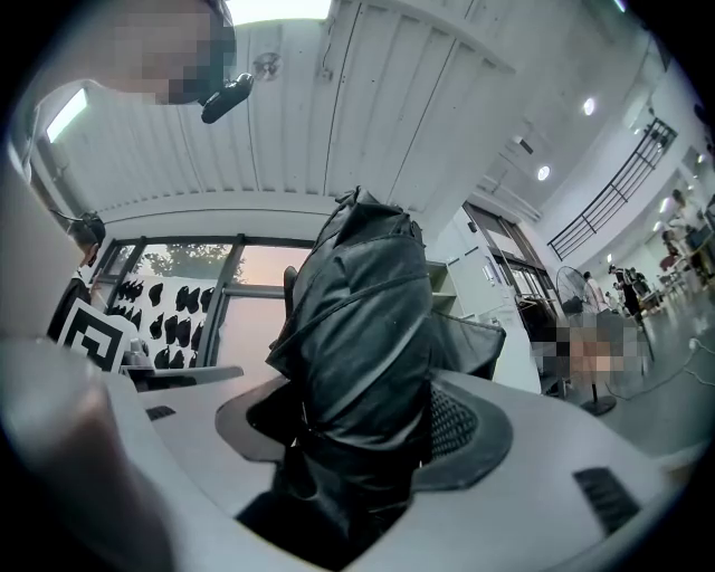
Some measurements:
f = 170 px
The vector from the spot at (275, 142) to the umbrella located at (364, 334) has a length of 1.87 meters.
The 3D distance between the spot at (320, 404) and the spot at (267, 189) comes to 2.10 meters.
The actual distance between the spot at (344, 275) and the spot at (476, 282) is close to 1.10 meters.
